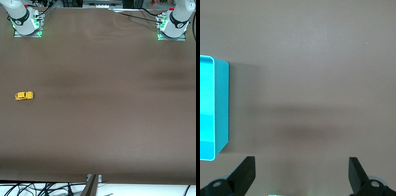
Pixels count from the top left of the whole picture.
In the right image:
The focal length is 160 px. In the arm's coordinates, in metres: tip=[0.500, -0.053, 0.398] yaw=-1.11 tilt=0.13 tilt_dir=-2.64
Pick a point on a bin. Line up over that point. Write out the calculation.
Bin: pixel (222, 110)
Going straight down, the gripper lands at: (309, 92)
Offset right in the image ≈ -0.282 m
Offset up in the image ≈ -0.042 m
Image right, in the arm's axes = (cos(yaw), sin(yaw)) = (cos(-1.11), sin(-1.11)) = (0.445, -0.896)
Image up, in the arm's axes = (-sin(yaw), cos(yaw)) = (0.896, 0.445)
Move = offset right × image right + offset up × image up = -0.282 × (0.445, -0.896) + (-0.042) × (0.896, 0.445) = (-0.163, 0.234) m
New position = tip + move = (0.500, -0.053) + (-0.163, 0.234) = (0.337, 0.181) m
Length of the move = √((-0.163)² + 0.234²) = 0.285 m
Already lined up (within 0.02 m)? 0.285 ≥ 0.02, so no
